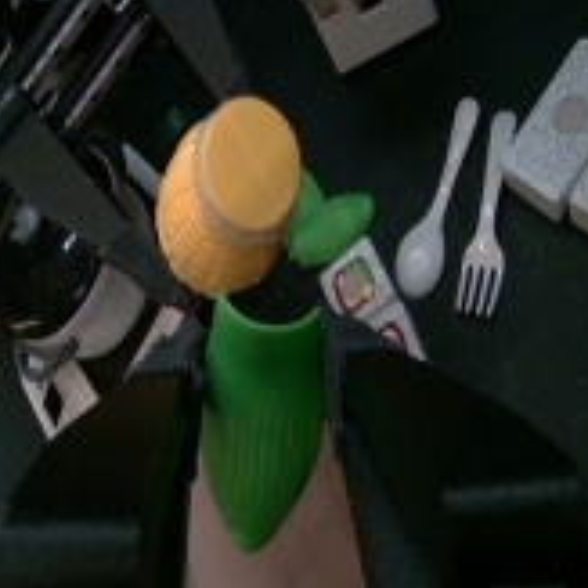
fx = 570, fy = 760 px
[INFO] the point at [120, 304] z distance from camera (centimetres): 39.6
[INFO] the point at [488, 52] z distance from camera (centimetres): 38.5
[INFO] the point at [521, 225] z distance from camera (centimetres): 34.6
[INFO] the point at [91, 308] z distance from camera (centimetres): 37.4
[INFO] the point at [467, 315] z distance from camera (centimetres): 34.6
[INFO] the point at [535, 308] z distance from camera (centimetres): 33.0
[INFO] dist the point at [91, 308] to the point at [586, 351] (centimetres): 29.6
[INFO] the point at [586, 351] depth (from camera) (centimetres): 31.3
